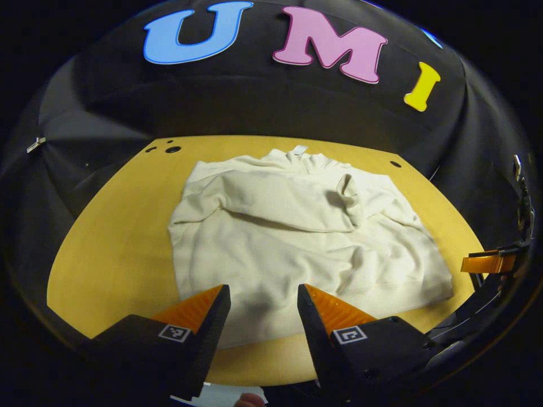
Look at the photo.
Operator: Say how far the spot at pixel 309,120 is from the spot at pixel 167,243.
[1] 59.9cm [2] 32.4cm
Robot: 1
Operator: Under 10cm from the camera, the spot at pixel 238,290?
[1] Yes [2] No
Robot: 2
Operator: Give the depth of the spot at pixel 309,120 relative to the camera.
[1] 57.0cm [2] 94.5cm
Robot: 1
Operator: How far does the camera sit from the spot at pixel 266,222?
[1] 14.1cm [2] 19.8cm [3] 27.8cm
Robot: 3
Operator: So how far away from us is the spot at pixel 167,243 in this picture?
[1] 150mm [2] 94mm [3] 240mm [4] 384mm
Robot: 3
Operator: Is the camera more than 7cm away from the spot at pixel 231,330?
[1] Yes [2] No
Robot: 1
